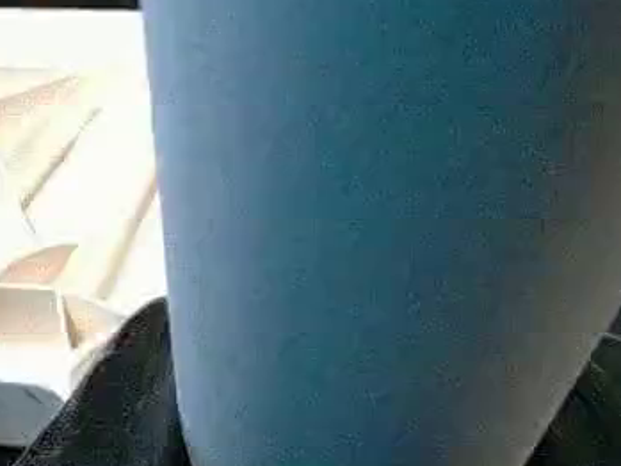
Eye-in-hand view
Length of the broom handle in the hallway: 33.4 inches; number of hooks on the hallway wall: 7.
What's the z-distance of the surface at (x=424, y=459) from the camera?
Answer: about 0.063m
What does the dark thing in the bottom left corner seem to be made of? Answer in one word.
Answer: Fabric
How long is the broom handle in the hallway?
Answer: 33.4 inches
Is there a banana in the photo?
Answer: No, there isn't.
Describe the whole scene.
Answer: A large, smooth blue surface, paler along its left edge and greyish on the right, fills most of the view at close range. To its left is a very bright area with pale, angular shapes. Dark material shows in both bottom corners.
